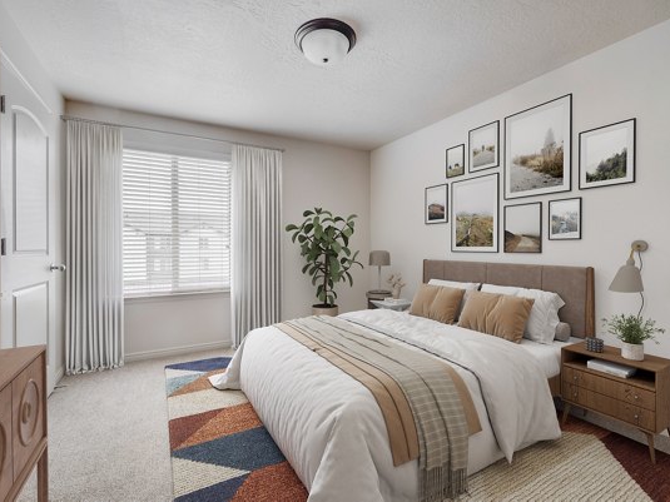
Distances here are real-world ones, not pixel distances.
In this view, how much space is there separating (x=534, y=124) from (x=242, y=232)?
129 inches

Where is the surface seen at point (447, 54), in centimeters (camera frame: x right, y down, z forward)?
(86, -151, 258)

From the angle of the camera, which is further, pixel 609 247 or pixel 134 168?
pixel 134 168

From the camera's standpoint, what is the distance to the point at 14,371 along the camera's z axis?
1.19 m

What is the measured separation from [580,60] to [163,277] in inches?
178

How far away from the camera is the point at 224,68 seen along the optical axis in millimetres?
2741

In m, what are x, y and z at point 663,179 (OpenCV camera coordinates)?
(2.19, -0.48, 2.28)

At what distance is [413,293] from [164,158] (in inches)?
135

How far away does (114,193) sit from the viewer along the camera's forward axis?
138 inches

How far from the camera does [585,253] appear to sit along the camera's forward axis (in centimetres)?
267

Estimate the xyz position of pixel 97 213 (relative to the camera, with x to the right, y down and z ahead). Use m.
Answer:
(-2.47, -0.39, 3.41)

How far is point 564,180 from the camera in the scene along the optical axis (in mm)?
2784

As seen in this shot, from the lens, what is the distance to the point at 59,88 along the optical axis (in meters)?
3.09

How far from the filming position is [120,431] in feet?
7.55

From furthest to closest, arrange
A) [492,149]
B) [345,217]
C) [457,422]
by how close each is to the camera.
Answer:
[345,217] > [492,149] > [457,422]

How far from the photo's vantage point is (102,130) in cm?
344

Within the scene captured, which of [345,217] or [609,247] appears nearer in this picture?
[609,247]

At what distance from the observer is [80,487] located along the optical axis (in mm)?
1753

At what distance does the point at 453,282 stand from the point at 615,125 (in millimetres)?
1803

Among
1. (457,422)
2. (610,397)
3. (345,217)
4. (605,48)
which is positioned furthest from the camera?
(345,217)

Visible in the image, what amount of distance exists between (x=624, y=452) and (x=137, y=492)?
283cm

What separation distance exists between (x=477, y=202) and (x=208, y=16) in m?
2.86
